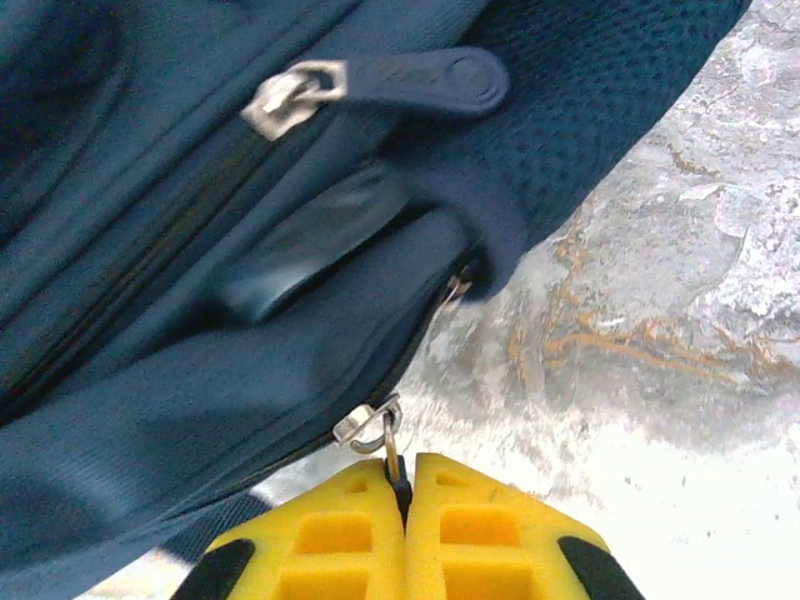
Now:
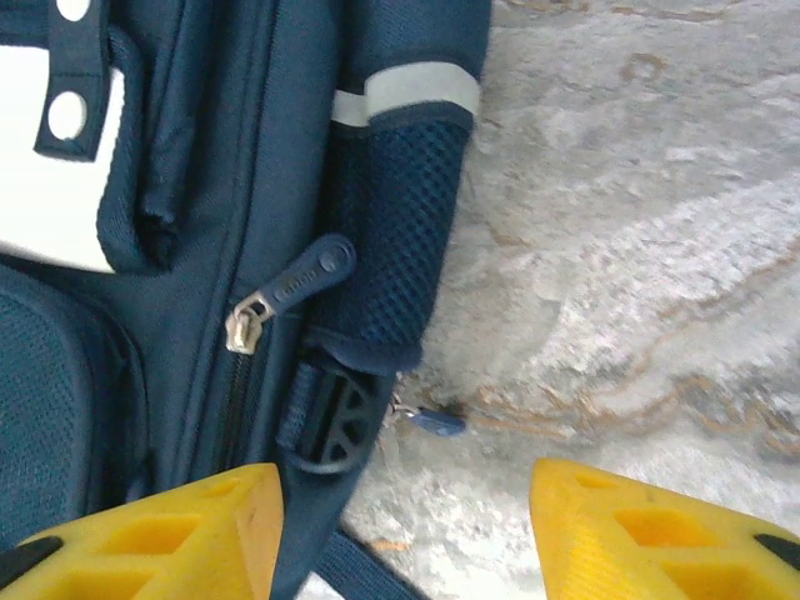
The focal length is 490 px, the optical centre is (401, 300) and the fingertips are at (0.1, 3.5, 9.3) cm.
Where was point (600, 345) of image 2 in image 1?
[782, 289]
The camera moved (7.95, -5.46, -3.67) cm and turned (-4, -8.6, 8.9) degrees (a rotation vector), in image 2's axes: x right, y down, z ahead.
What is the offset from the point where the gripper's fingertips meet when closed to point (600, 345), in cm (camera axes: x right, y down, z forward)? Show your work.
In image 1: (782, 289)
Lens distortion: small
Corrected for the turn = (782, 289) rotated by (4, 8.6, -8.9) degrees = (910, 176)
Disparity in x = 910 - 600 = 310 px
Pixels from centre = 910 - 401 = 509 px
Depth = (focal length × move right - pixels from centre × move ahead) / disparity = (490 × 7.95 - 509 × (-3.67)) / 310 = (3895.5 - (-1868.03)) / 310 = 5763.53 / 310 = 18.6 cm
Right of the camera = (x - centre x) × depth / focal length = (600 - 401) × 18.6 / 490 = 7.6 cm
Down from the camera = (y - centre y) × depth / focal length = (345 - 300) × 18.6 / 490 = 1.7 cm
Offset = (right, down, depth) - fingertips = (7.6, 1.7, 18.6) - (0.1, 3.5, 9.3) = (7.5, -1.8, 9.3) cm
Is that point where the fingertips would close? no
